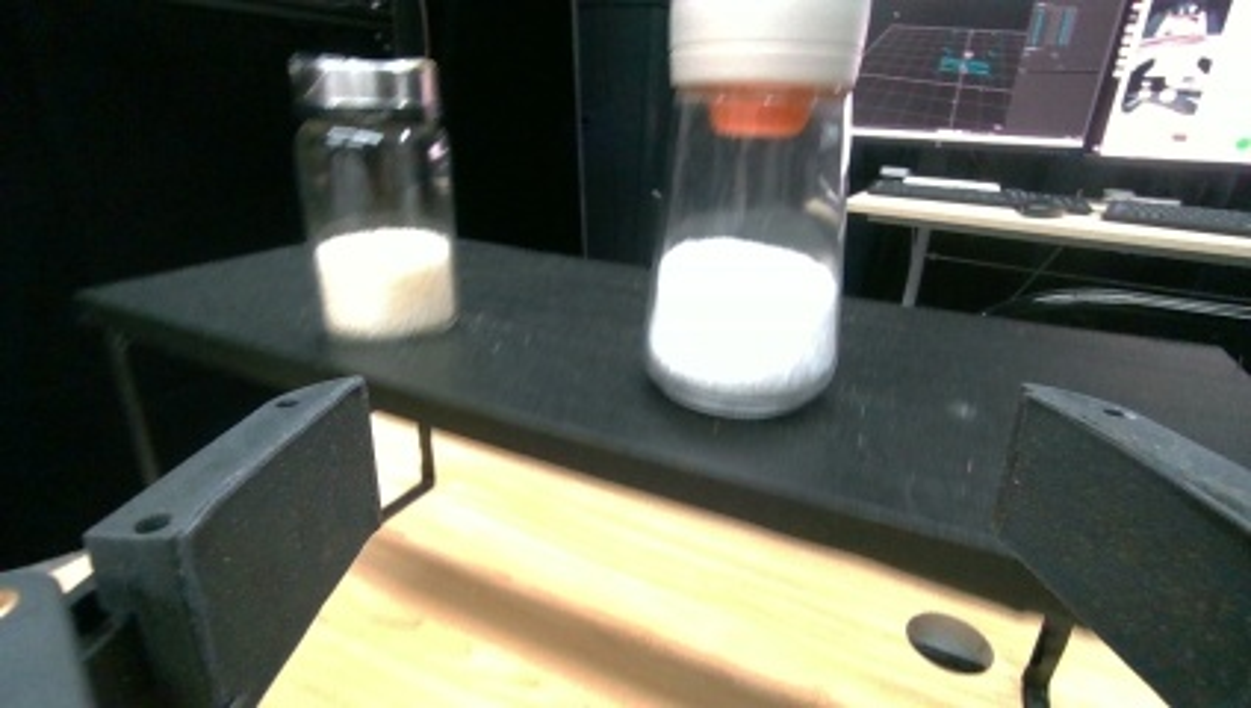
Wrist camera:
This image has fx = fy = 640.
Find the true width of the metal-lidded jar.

around 56 mm

